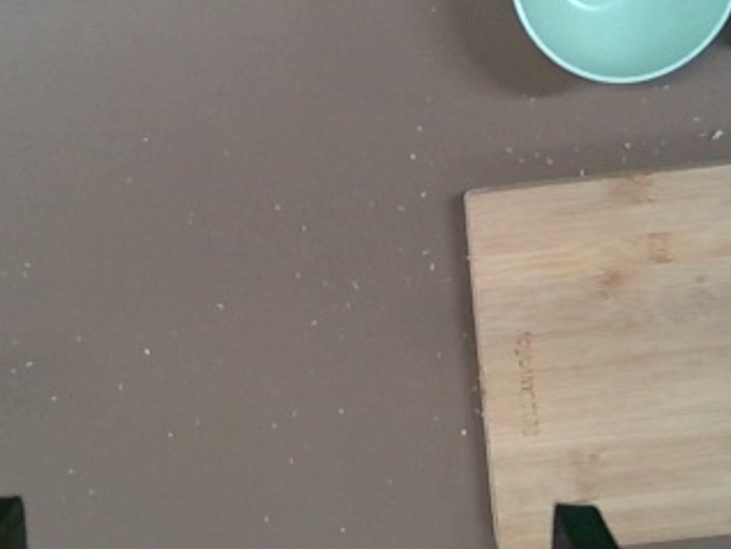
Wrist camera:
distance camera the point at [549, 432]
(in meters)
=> approx. 0.556 m
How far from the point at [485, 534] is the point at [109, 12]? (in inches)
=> approx. 15.7 in
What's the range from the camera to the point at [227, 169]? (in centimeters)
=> approx. 52.3 cm
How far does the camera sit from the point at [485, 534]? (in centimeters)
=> approx. 59.2 cm
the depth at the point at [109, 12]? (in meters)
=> approx. 0.496 m
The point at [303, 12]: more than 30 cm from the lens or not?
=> yes
